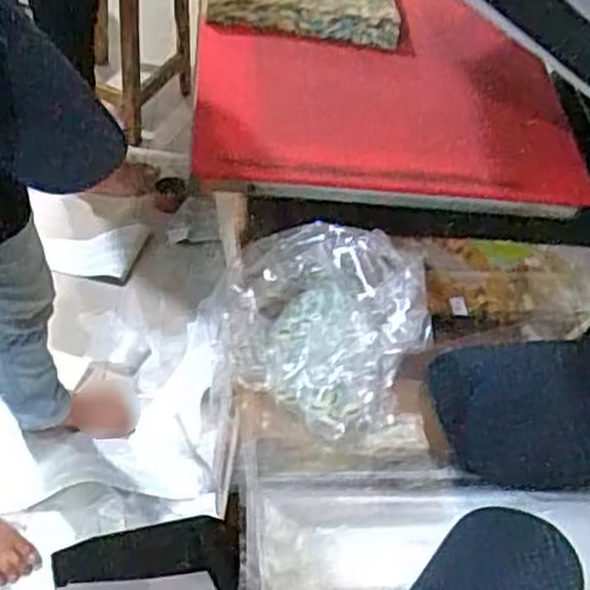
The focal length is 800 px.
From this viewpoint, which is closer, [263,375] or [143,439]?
[263,375]

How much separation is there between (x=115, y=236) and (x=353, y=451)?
4.161 feet

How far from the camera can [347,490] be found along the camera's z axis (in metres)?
0.64

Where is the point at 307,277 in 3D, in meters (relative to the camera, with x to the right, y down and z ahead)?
(0.011, -0.014, 0.759)

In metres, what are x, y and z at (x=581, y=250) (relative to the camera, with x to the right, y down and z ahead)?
(0.303, -0.042, 0.903)

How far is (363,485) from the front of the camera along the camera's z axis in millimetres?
646

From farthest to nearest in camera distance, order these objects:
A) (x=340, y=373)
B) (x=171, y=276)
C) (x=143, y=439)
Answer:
1. (x=171, y=276)
2. (x=143, y=439)
3. (x=340, y=373)

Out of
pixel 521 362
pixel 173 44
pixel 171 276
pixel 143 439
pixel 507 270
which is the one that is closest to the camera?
pixel 521 362

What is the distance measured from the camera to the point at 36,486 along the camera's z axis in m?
1.38

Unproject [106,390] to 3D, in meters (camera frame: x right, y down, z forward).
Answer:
(-0.363, 0.187, 1.512)

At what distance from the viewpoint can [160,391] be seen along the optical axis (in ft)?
5.08

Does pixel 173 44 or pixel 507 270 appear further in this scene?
pixel 173 44

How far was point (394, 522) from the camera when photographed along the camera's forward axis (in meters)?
0.62

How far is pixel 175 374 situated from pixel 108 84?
3.019 ft

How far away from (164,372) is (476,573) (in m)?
1.18

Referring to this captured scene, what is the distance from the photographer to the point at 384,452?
680mm

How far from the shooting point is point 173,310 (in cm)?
173.2

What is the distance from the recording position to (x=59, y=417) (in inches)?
56.86

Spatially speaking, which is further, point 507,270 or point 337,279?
point 507,270

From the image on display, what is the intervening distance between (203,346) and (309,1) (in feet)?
2.96

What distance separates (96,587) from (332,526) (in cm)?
38.0

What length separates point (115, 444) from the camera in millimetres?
1410

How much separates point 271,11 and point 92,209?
1.06 m
